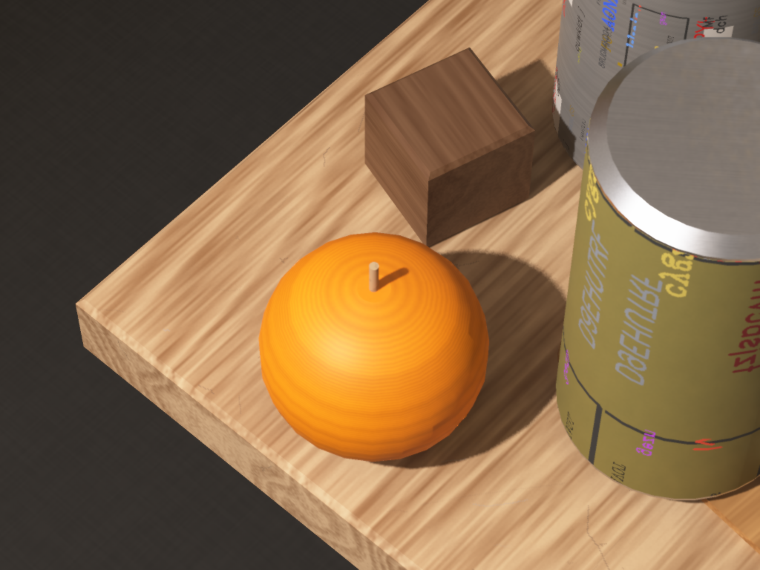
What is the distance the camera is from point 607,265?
1.826 feet

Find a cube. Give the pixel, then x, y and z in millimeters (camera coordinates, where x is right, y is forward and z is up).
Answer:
[448,146], at (19, 654, 39)

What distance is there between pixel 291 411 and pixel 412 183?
0.09 meters

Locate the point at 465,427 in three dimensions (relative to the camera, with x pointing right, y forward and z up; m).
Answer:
(0.024, 0.644, -0.039)

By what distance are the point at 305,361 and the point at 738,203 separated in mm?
128

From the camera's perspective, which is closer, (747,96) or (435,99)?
(747,96)

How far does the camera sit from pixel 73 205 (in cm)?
165.5

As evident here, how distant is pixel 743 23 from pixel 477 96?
3.30 inches

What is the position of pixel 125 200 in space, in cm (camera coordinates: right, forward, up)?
(-18.2, 165.8, 6.1)

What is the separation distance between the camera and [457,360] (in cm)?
60.3

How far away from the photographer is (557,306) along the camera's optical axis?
66.7 centimetres

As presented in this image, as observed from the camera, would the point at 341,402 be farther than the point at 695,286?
Yes

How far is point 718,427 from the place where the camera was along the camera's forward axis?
0.59 meters

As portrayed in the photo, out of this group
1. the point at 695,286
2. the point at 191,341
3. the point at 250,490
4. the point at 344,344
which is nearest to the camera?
the point at 695,286

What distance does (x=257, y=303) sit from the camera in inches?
26.26

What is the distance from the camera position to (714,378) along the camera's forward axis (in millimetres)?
572

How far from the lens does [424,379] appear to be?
1.962ft

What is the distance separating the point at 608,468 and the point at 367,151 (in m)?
0.13
